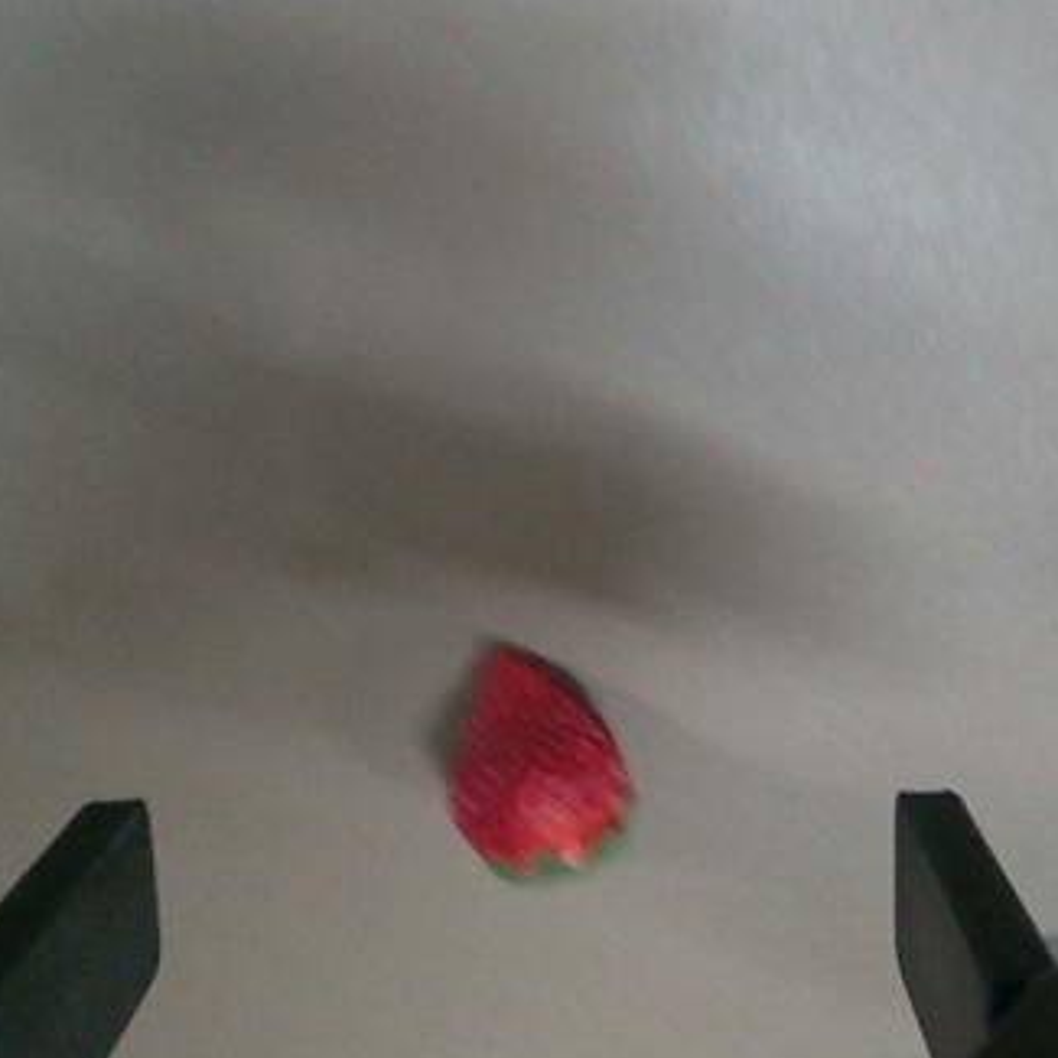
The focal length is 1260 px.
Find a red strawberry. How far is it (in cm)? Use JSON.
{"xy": [542, 779], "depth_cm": 20.4}
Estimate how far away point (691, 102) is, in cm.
20.5
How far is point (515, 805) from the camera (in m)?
0.203
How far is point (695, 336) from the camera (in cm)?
21.3
